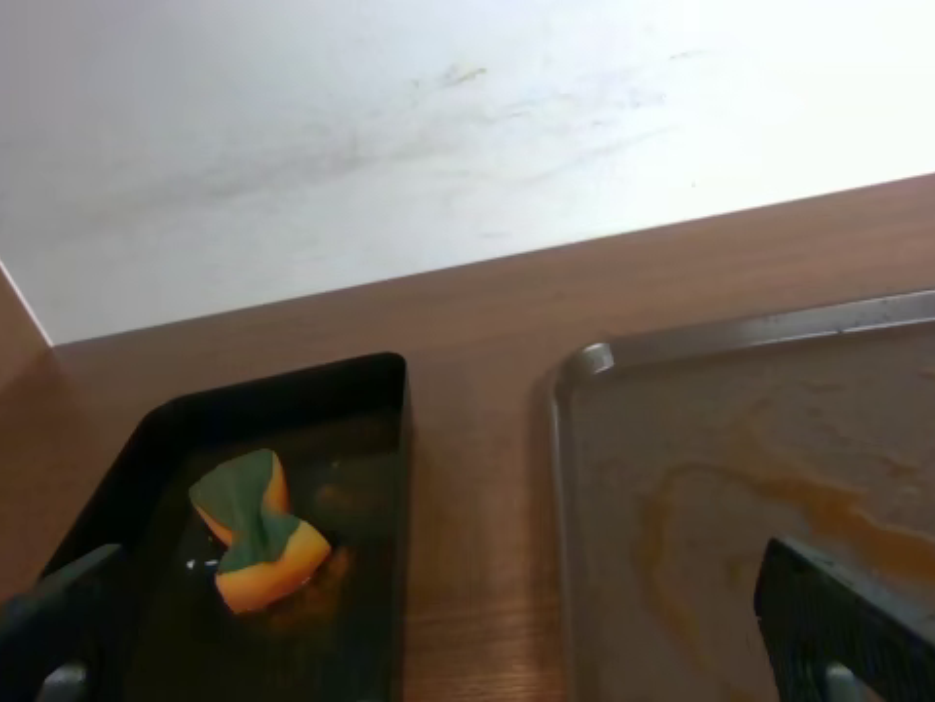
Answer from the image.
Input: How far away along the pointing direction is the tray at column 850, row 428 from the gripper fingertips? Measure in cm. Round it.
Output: About 20 cm
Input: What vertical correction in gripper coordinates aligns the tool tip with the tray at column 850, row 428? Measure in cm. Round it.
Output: Down: 10 cm
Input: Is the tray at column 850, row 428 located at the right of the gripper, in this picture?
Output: Yes
